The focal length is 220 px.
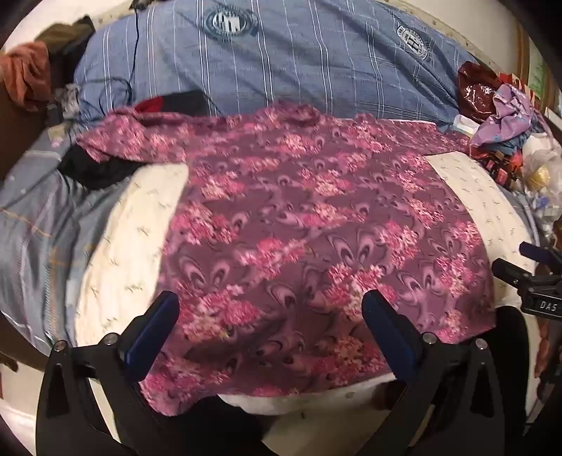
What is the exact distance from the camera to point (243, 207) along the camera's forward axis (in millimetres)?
250

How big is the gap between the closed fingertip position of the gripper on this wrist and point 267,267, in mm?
63

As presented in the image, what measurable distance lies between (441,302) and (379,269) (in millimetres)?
88

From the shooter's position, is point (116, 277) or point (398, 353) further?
point (116, 277)

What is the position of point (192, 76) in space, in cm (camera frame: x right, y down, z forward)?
(-19.2, -37.1, 39.9)

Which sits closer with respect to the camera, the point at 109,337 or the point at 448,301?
the point at 109,337

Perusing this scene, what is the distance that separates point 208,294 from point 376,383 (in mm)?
170

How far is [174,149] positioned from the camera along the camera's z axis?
13.64 inches

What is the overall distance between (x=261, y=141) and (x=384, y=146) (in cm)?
23.3

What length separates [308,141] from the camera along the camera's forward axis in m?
0.36

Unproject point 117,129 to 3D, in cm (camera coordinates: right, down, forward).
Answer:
(-32.9, -21.5, 33.7)

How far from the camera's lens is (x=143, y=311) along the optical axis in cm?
17.5

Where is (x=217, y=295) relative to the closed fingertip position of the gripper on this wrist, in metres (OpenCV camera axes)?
(-0.047, 0.022, 0.045)

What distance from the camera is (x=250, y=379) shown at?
0.15 meters

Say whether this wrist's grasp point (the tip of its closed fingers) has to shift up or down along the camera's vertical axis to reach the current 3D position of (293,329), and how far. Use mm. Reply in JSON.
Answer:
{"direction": "down", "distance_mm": 49}

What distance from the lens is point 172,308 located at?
9.5 cm

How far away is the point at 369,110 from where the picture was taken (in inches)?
18.31

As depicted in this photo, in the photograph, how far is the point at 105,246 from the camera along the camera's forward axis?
237 mm

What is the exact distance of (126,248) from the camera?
0.755 ft

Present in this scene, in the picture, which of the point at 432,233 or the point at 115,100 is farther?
the point at 115,100

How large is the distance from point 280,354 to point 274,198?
0.17m

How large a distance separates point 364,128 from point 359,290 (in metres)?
0.34

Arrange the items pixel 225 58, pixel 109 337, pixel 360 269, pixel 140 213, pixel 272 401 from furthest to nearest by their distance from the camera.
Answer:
pixel 225 58 → pixel 140 213 → pixel 360 269 → pixel 272 401 → pixel 109 337

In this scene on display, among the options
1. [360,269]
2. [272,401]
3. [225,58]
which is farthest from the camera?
[225,58]

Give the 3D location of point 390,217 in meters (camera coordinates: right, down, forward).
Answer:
(0.136, -0.014, 0.223)

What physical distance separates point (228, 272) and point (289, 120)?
15.23 inches

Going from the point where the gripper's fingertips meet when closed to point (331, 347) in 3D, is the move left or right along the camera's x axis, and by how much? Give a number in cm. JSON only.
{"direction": "right", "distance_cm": 5.0}
